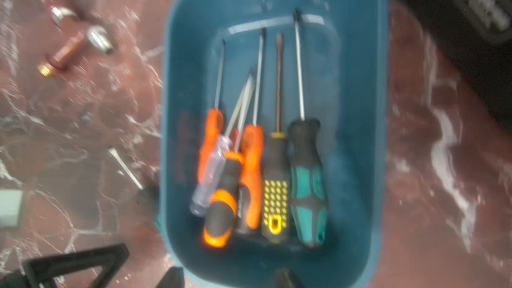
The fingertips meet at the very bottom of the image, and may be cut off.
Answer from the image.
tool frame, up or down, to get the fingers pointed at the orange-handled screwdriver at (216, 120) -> Up
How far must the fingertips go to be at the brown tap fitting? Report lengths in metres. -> 0.332 m
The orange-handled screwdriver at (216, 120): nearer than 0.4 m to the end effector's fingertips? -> Yes
